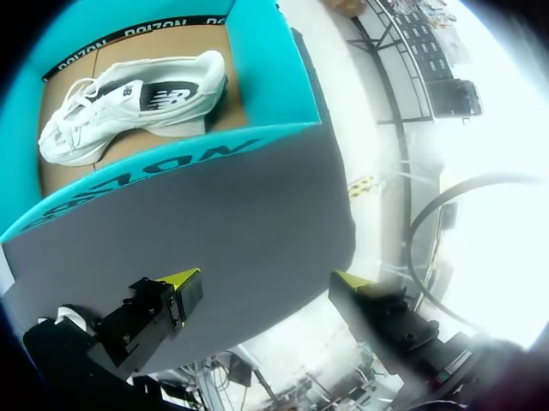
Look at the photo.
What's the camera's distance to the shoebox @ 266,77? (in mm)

About 182mm

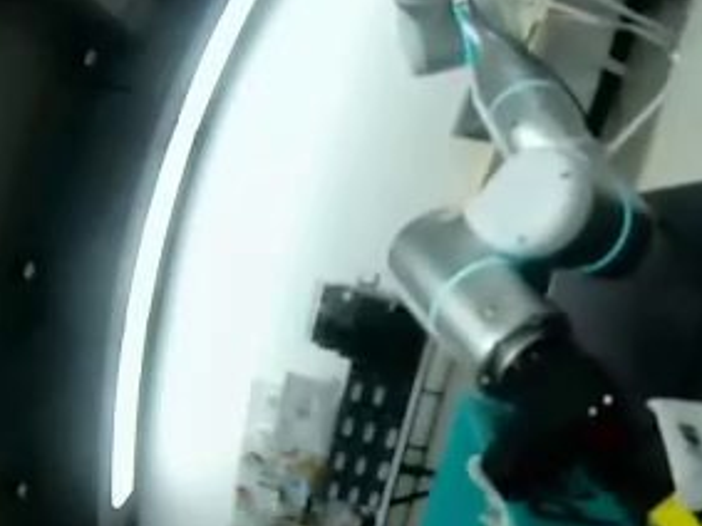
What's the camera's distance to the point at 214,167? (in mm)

About 3311mm

